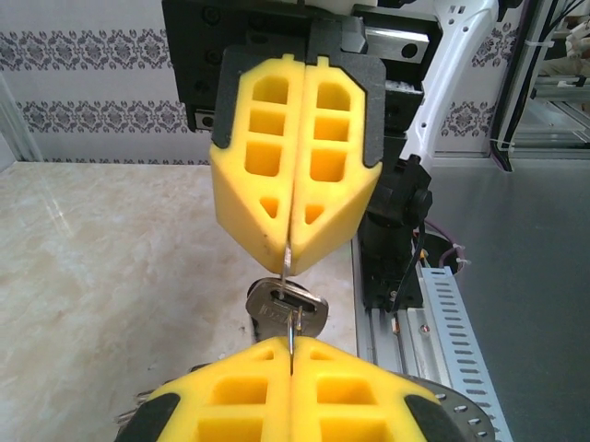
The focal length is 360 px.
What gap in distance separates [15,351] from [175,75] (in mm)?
419

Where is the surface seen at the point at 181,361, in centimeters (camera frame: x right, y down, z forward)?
(-11.5, 14.6, 38.5)

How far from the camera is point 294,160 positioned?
103 millimetres

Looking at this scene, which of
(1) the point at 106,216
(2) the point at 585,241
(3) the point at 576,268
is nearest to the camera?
(3) the point at 576,268

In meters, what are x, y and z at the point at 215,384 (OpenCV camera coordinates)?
(-0.014, 0.031, 0.070)

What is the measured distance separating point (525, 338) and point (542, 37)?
1.635 feet

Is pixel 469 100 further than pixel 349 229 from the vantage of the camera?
Yes

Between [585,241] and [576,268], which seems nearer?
[576,268]

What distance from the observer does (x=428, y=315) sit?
420 millimetres

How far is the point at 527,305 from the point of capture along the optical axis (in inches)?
16.84

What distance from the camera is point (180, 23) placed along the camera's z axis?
0.410 ft

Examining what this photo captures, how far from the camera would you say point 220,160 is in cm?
10.2

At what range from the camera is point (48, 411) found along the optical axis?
1.137 feet

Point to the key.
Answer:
(281, 308)

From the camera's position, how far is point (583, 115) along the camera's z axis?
0.83m

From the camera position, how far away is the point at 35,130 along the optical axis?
0.81m

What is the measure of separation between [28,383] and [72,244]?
0.756ft

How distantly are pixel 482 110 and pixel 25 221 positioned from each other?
837 mm
